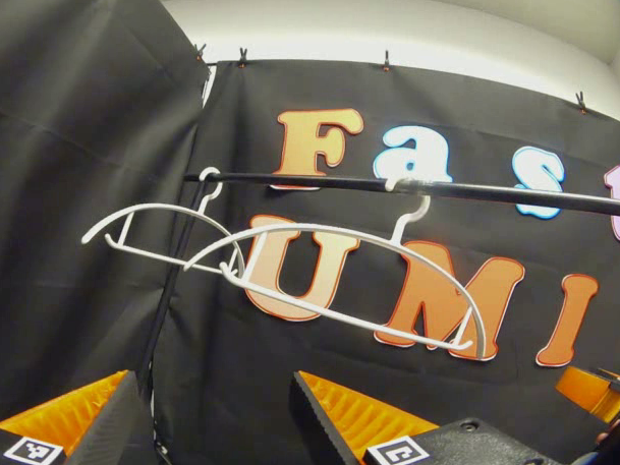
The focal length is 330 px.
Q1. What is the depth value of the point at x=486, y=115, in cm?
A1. 84.2 cm

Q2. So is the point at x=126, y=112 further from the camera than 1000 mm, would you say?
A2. no

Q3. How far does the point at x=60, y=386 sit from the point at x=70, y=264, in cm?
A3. 40.4 cm

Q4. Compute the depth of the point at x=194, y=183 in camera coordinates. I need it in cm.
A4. 98.8 cm

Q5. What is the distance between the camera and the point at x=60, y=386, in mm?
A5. 581 mm

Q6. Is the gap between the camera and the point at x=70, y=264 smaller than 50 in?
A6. yes

